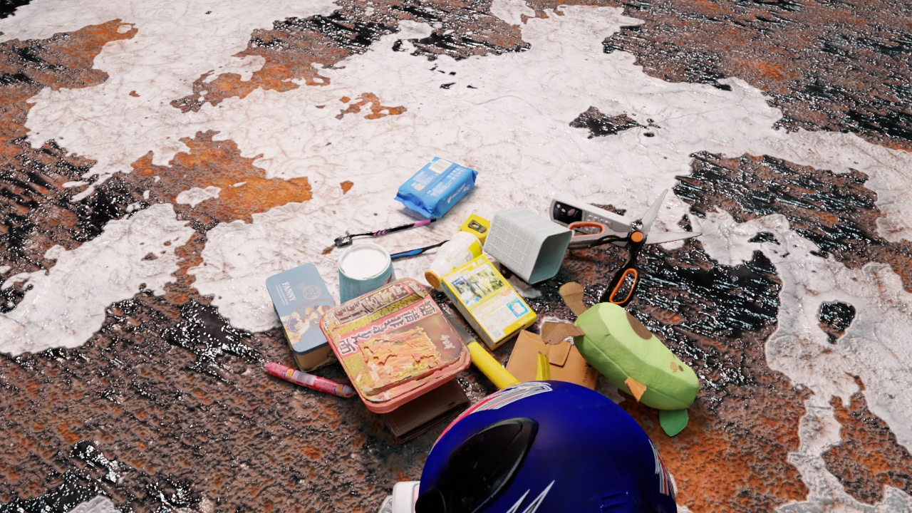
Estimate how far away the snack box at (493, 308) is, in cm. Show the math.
Opposite edges: (459, 266), (515, 334)
True span across the line of sight ≈ 13.9 cm
Apparent span = sqrt((515 - 459)^2 + (334 - 266)^2) = 88 px
Focal length ≈ 650 px
Depth = focal length * true span / apparent span = 650 * 13.9 / 88 = 102.7 cm
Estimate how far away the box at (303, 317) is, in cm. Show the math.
Opposite edges: (289, 269), (327, 365)
True span across the line of sight ≈ 16.1 cm
Apparent span = sqrt((327 - 289)^2 + (365 - 269)^2) = 103 px
Depth = focal length * true span / apparent span = 650 * 16.1 / 103 = 101.6 cm
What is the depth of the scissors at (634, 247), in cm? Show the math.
Opposite edges: (600, 302), (687, 231)
True span across the line of sight ≈ 18.5 cm
Apparent span = sqrt((687 - 600)^2 + (302 - 231)^2) = 112 px
Depth = focal length * true span / apparent span = 650 * 18.5 / 112 = 107.4 cm
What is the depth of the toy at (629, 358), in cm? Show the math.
Opposite edges: (559, 292), (695, 395)
True span across the line of sight ≈ 24.0 cm
Apparent span = sqrt((695 - 559)^2 + (395 - 292)^2) = 171 px
Depth = focal length * true span / apparent span = 650 * 24.0 / 171 = 91.2 cm
